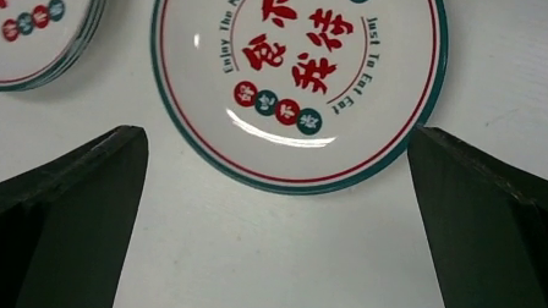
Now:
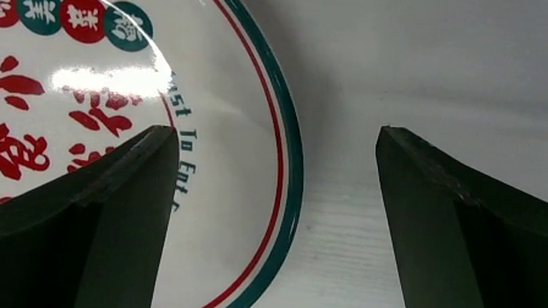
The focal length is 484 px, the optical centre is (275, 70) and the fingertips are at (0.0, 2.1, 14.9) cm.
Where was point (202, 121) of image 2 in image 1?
[384, 50]
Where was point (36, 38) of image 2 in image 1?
out of view
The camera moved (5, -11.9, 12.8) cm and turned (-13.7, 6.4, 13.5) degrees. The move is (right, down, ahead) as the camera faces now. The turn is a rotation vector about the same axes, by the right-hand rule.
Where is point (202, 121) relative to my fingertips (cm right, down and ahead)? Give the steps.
Match in image 1: (384, 50)
Lens distortion: small
Without the rotation = (384, 50) rotated by (13.7, -6.4, -13.5) degrees = (310, -87)
Parallax in y = -87 - 121 = -208 px
Pixels from centre = -87 - 70 = -157 px
Depth = (focal length · move down - pixels from centre · move ahead) / parallax = (484 · (-11.9) - (-157) · 12.8) / (-208) = (-5759.6 - (-2009.6)) / (-208) = -3750 / (-208) = 18.0 cm
Right of the camera = (x - centre x) · depth / focal length = (202 - 275) · 18.0 / 484 = -2.7 cm
Down from the camera = (y - centre y) · depth / focal length = (121 - 70) · 18.0 / 484 = 1.9 cm
Offset = (right, down, depth) - fingertips = (-2.7, 1.9, 18.0) - (0.0, 2.1, 14.9) = (-2.7, -0.2, 3.1) cm
Would the fingertips close on that exact spot? no
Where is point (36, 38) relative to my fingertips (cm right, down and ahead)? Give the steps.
Match in image 1: out of view, so can't triangulate
Estimated depth ≈ 17.5 cm
Right of the camera ≈ -8.8 cm
Down from the camera ≈ -1.2 cm
Offset = (right, down, depth) - fingertips = (-8.8, -1.2, 17.5) - (0.0, 2.1, 14.9) = (-8.8, -3.3, 2.6) cm
Would the fingertips close on that exact spot? no
